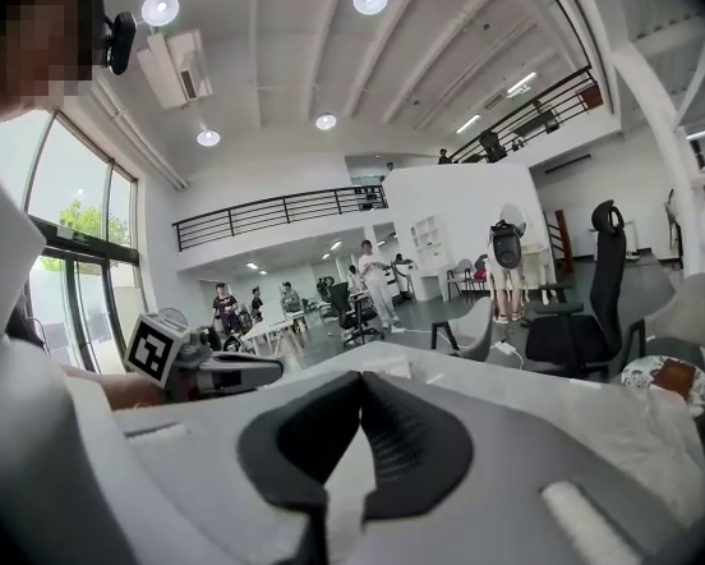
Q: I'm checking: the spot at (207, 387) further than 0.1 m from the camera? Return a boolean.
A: True
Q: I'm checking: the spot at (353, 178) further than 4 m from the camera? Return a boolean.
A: True
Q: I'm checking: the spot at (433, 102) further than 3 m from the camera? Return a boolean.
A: True
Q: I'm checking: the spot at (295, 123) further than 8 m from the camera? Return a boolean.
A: False
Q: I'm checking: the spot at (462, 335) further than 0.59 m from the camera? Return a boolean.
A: True
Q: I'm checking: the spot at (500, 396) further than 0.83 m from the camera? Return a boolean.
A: False
